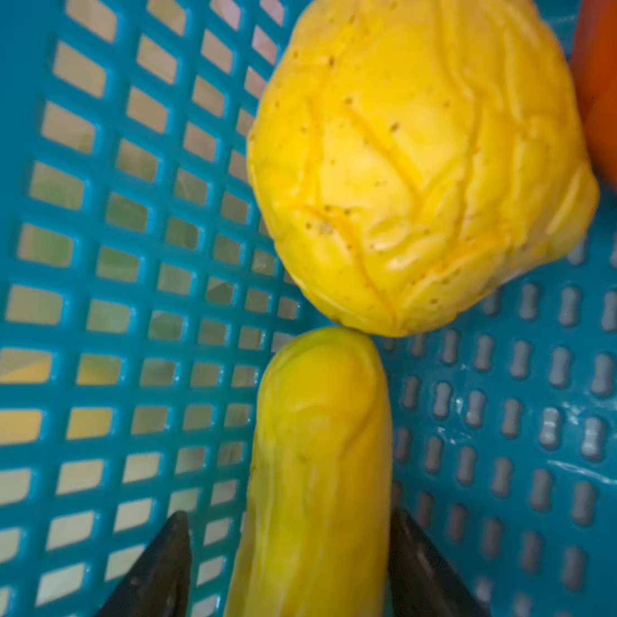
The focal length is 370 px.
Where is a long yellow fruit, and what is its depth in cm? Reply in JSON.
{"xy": [319, 490], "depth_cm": 7.4}
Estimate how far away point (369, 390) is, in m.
0.079
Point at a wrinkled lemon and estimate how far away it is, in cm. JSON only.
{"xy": [412, 172], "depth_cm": 6.0}
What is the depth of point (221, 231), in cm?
9.4
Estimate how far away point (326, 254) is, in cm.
6.8
